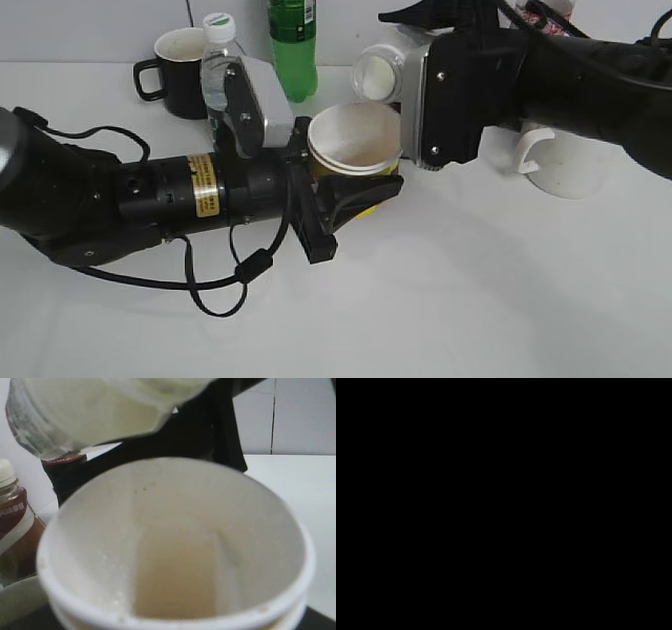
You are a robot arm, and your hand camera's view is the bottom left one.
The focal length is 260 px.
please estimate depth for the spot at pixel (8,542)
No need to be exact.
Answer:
0.22m
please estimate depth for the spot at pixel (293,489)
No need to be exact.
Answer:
0.46m
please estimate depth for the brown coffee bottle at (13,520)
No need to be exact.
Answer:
0.22m
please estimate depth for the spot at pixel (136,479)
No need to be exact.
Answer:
0.10m
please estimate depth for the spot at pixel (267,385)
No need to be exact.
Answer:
0.59m
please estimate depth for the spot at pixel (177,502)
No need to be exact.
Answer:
0.10m
